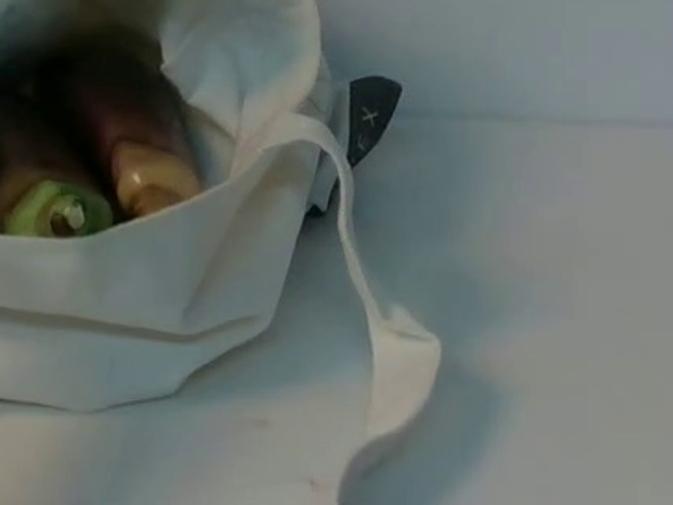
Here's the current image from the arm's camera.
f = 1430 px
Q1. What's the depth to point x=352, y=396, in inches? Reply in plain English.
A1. In this image, the depth of point x=352, y=396 is roughly 16.3 in.

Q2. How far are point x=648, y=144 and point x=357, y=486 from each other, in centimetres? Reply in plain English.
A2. Between point x=648, y=144 and point x=357, y=486, the distance is 22.9 cm.

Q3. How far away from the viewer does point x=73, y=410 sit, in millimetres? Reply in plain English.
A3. The camera is separated from point x=73, y=410 by 405 mm.

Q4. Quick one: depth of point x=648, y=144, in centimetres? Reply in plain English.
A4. Looking through the camera, point x=648, y=144 is about 54.5 cm away.

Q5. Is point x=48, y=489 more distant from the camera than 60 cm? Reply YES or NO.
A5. NO

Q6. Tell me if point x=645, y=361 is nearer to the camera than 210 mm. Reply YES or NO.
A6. NO

